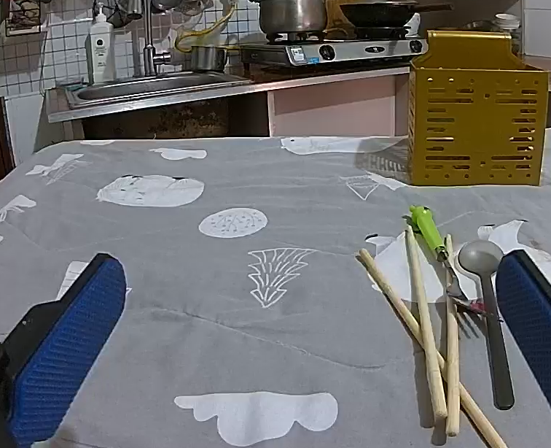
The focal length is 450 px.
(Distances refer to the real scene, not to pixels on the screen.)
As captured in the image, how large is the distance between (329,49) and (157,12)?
62.8cm

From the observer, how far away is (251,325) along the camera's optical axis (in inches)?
11.03

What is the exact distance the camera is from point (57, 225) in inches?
15.83

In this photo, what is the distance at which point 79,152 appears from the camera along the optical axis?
0.60 meters

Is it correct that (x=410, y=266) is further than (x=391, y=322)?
Yes

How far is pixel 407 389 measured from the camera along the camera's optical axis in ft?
0.71

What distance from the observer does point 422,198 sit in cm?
43.7

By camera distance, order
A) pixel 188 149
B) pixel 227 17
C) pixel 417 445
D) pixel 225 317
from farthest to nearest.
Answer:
1. pixel 227 17
2. pixel 188 149
3. pixel 225 317
4. pixel 417 445

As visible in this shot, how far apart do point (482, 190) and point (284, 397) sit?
32.9 cm

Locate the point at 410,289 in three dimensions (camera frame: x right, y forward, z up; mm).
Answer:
(92, 300, -47)

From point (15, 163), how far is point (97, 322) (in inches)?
66.30

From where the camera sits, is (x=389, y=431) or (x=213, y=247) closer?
(x=389, y=431)

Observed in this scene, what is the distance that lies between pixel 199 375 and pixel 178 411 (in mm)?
29

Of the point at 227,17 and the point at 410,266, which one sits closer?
the point at 410,266

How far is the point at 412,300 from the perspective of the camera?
0.29 metres

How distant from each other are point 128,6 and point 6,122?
624 millimetres

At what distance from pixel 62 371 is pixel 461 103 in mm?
445

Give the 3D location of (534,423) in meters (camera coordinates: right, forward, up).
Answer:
(0.120, 0.178, -0.104)

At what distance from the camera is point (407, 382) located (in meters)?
0.22

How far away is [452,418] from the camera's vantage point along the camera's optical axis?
183mm

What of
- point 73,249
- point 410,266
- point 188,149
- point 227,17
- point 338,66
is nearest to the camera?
point 410,266

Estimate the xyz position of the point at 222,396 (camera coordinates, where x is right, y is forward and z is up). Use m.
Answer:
(-0.028, 0.224, -0.091)

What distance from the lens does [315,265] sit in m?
0.34
